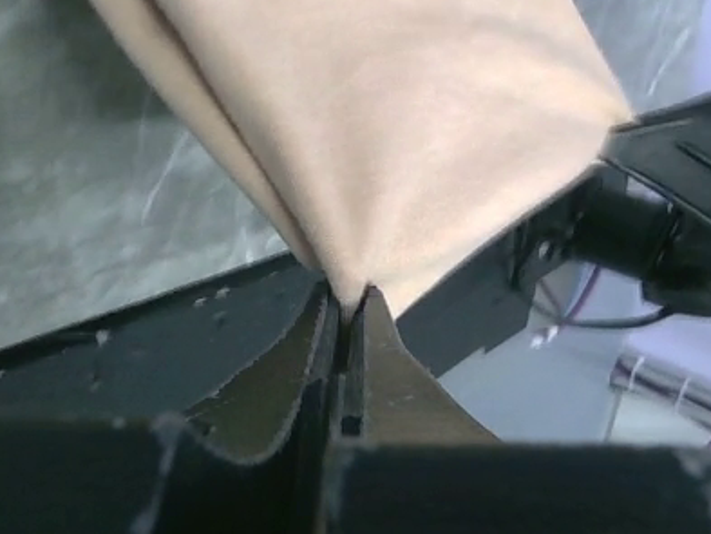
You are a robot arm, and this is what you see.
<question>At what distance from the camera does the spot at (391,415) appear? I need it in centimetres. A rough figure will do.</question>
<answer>8cm</answer>
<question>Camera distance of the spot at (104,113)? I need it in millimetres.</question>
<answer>213mm</answer>
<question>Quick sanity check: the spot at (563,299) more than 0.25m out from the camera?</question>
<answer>yes</answer>
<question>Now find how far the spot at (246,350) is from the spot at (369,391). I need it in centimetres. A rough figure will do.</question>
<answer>22cm</answer>
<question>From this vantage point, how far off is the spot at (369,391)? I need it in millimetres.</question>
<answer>90mm</answer>
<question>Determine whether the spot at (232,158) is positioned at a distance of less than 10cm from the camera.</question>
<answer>no</answer>
